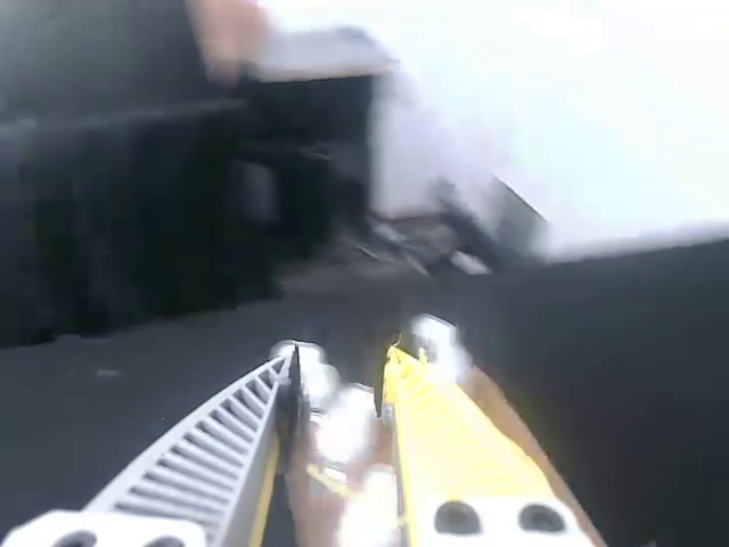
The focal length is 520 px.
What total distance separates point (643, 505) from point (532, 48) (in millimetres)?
1123

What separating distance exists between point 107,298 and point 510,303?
0.489 meters

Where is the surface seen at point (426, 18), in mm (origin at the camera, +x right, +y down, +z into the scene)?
(217, -718, 1499)

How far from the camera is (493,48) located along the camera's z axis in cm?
137.5

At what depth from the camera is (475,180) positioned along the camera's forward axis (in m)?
1.609

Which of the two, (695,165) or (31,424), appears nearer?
(31,424)

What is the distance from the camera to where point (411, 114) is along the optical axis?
1.626m

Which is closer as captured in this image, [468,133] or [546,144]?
[546,144]

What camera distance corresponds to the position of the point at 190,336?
0.537m

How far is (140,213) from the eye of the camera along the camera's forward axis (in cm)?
65.2

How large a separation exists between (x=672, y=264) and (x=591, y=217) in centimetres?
54.3

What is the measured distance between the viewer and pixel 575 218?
115.2 cm

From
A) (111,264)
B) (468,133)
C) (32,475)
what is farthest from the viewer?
(468,133)

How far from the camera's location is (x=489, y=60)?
140.2 centimetres

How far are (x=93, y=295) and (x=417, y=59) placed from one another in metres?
1.251

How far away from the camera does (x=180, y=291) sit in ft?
2.324

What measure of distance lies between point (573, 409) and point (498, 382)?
0.207ft

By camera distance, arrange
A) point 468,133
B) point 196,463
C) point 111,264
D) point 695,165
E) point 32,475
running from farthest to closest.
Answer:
point 468,133, point 695,165, point 111,264, point 32,475, point 196,463

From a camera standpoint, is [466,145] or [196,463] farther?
[466,145]

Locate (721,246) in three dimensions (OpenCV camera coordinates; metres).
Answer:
(0.433, -0.025, 0.607)

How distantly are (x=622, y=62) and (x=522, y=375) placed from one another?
77.0cm

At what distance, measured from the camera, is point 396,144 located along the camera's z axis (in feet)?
5.487

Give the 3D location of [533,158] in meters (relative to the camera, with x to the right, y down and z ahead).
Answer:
(0.447, -0.268, 1.275)
